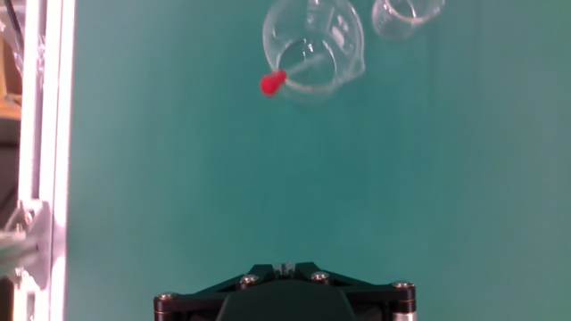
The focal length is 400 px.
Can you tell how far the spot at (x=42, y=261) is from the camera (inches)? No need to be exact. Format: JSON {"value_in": 18}
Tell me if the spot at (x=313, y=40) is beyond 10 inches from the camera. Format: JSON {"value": true}
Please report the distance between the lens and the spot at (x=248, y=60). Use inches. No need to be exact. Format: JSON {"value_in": 18}
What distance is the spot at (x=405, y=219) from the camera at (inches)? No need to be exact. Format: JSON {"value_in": 18}
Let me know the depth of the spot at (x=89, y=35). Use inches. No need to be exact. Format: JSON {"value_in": 18}
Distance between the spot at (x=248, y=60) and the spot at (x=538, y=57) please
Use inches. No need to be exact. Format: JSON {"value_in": 13}
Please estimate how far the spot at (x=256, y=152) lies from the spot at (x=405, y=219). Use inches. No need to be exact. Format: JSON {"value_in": 7}
